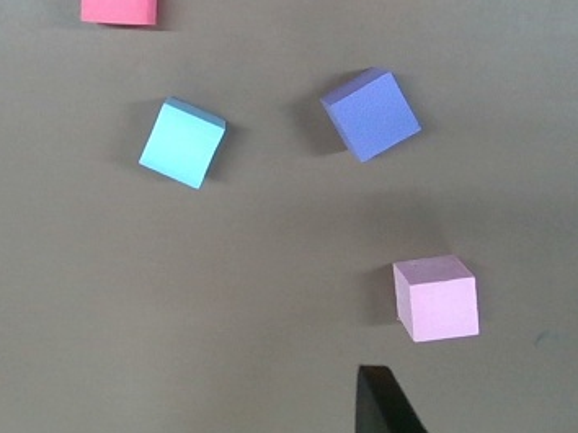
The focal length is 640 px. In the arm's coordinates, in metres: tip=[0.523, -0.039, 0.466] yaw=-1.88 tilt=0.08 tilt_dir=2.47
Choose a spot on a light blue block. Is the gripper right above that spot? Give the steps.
Light blue block: pixel (183, 139)
Going straight down, the gripper lands at: (210, 157)
Offset right in the picture: about -0.023 m
Offset up in the picture: about 0.016 m
Picture right, in the arm's axes = (cos(yaw), sin(yaw)) = (cos(-1.88), sin(-1.88)) = (-0.304, -0.953)
Picture up, in the arm's axes = (-sin(yaw), cos(yaw)) = (0.953, -0.304)
Move = offset right * picture right + offset up * picture up = -0.023 * (-0.304, -0.953) + 0.016 * (0.953, -0.304) = (0.022, 0.017) m
Target = tip + move = (0.523, -0.039) + (0.022, 0.017) = (0.545, -0.022) m
Length of the move = sqrt(0.022^2 + 0.017^2) = 0.028 m
Lined up (within 0.02 m)? 0.028 >= 0.02, so no
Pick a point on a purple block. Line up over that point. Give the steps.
Purple block: pixel (369, 110)
Going straight down, the gripper lands at: (210, 157)
Offset right in the picture: about 0.143 m
Offset up in the picture: about 0.039 m
Picture right, in the arm's axes = (cos(yaw), sin(yaw)) = (cos(-1.88), sin(-1.88)) = (-0.304, -0.953)
Picture up, in the arm's axes = (-sin(yaw), cos(yaw)) = (0.953, -0.304)
Move = offset right * picture right + offset up * picture up = 0.143 * (-0.304, -0.953) + 0.039 * (0.953, -0.304) = (-0.006, -0.148) m
Target = tip + move = (0.523, -0.039) + (-0.006, -0.148) = (0.517, -0.187) m
Length of the move = sqrt((-0.006)^2 + (-0.148)^2) = 0.148 m
Lined up to begin with (within 0.02 m)? 0.148 >= 0.02, so no
